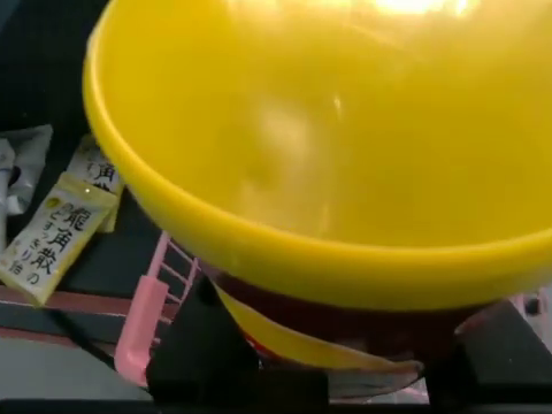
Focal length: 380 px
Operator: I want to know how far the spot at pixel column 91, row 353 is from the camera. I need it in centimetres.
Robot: 98 cm
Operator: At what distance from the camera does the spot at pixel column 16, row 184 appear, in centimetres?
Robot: 66 cm
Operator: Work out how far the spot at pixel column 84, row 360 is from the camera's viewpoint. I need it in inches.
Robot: 40 in
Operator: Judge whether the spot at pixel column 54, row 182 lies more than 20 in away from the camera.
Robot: yep
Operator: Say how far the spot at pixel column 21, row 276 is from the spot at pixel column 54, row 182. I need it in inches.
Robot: 7 in
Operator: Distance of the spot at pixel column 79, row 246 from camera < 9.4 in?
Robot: nope
